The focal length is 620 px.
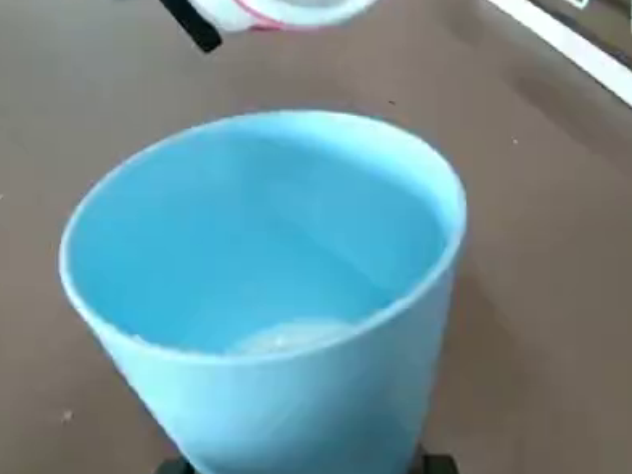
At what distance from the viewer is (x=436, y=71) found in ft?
1.14

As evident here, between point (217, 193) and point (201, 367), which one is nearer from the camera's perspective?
point (201, 367)

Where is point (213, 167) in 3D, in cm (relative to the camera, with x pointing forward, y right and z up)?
(14.4, -2.3, 1.6)

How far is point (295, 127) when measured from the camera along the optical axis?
0.459 feet

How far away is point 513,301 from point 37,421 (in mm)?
156

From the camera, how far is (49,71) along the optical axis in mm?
403

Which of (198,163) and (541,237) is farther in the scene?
(541,237)

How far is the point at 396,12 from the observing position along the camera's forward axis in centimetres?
42.5

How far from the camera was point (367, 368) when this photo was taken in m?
0.10

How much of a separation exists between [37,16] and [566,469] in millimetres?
488

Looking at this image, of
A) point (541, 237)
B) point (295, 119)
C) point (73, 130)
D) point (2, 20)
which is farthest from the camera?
point (2, 20)

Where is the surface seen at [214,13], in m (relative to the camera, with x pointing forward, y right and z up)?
(0.160, -0.025, 0.056)

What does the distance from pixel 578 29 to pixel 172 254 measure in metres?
0.32

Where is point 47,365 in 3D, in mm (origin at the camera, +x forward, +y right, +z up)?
(207, -88, -43)

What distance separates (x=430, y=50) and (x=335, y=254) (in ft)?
0.82

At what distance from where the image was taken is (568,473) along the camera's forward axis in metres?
0.16

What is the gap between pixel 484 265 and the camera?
0.727 feet

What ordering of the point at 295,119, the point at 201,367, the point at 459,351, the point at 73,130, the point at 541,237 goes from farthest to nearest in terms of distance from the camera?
1. the point at 73,130
2. the point at 541,237
3. the point at 459,351
4. the point at 295,119
5. the point at 201,367

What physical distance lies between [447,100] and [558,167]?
79mm

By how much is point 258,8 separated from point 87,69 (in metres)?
0.29

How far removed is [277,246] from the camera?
16.0 centimetres

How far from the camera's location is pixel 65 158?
315 millimetres

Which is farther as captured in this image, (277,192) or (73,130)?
(73,130)
